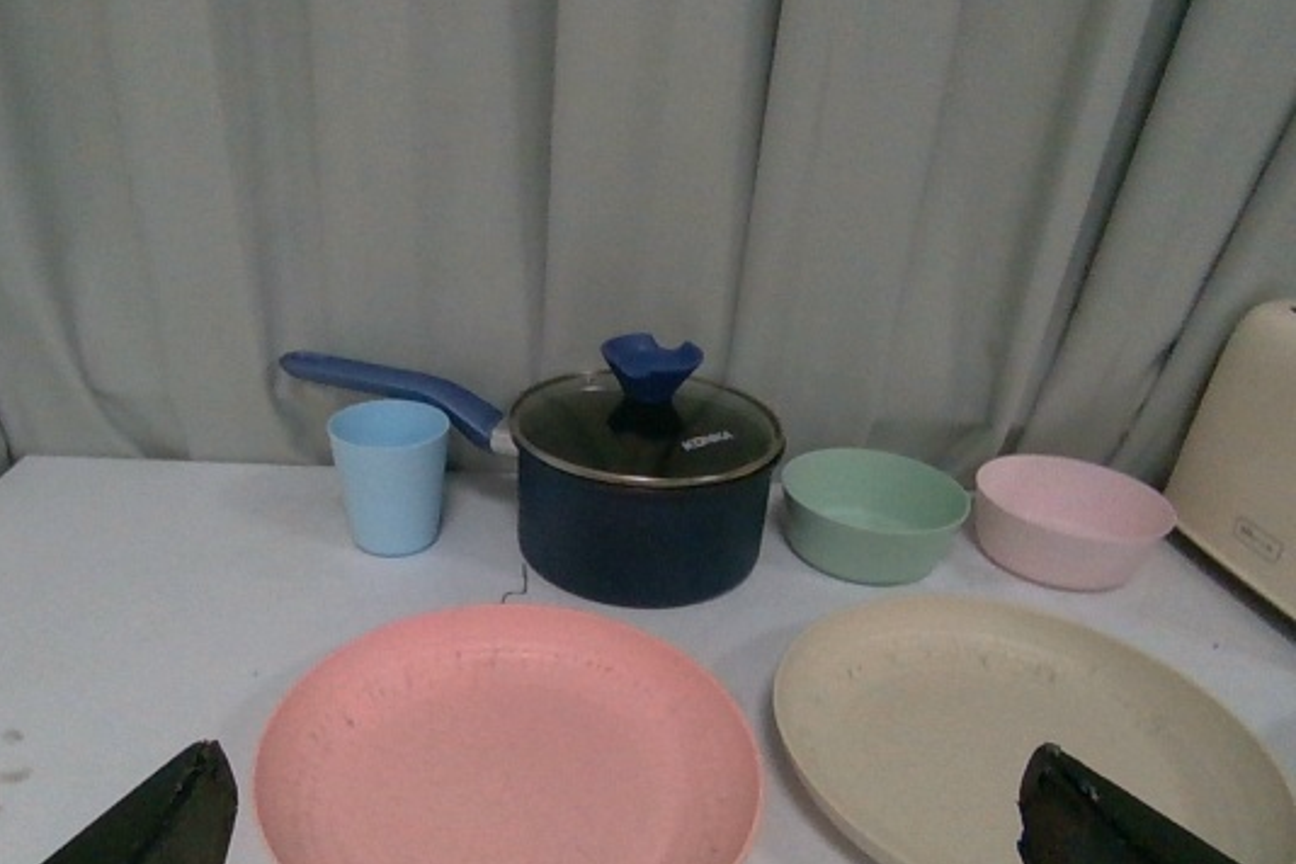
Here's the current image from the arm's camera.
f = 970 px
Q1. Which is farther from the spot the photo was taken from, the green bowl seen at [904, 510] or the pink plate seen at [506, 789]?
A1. the green bowl

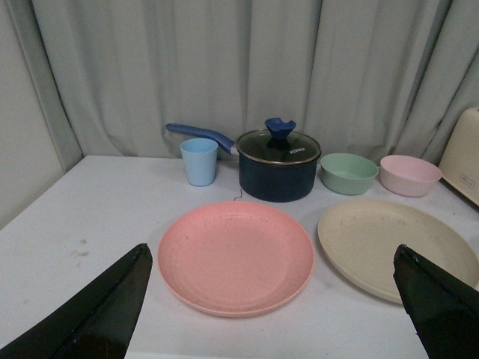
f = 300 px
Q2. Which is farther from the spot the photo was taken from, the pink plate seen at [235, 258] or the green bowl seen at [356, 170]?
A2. the green bowl

